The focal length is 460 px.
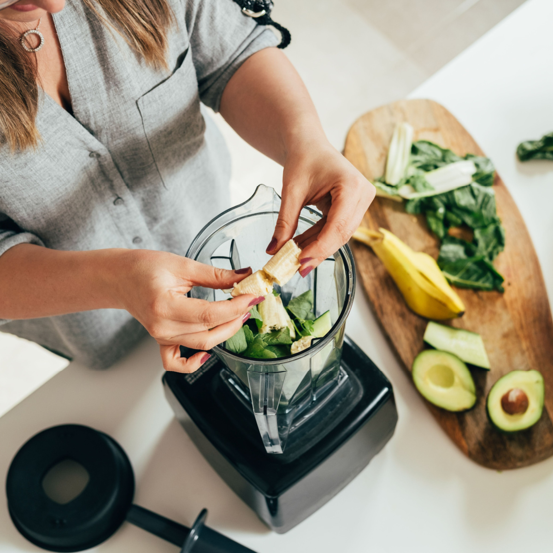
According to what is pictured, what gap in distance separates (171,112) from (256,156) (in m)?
1.50

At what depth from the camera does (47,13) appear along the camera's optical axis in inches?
24.9

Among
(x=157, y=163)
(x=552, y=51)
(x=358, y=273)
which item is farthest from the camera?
(x=552, y=51)

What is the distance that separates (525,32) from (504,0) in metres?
1.69

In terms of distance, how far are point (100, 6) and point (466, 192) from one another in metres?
0.87

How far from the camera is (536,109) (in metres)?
1.27

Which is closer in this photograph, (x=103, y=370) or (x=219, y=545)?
(x=219, y=545)

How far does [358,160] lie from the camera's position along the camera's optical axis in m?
1.22

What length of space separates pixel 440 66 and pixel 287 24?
90 centimetres

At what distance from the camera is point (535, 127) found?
1246 mm

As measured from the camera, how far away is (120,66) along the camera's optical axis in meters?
0.71

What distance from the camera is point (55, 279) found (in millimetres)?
667

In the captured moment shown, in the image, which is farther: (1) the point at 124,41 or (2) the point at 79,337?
(2) the point at 79,337

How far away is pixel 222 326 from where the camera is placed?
1.83ft

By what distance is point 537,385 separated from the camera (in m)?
0.90

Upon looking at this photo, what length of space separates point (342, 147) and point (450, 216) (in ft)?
1.14

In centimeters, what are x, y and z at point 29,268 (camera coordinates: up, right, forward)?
(1, -37, 69)

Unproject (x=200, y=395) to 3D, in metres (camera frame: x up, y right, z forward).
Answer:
(-0.20, -0.13, 0.77)

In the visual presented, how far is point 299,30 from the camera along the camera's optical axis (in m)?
2.65

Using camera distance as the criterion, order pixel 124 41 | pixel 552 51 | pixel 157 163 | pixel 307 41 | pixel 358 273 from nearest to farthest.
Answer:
pixel 124 41 < pixel 157 163 < pixel 358 273 < pixel 552 51 < pixel 307 41

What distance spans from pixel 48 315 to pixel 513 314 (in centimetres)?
93

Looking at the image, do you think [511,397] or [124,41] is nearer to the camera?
[124,41]

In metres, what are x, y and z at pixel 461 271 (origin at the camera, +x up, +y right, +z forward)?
(0.01, 0.42, 1.04)
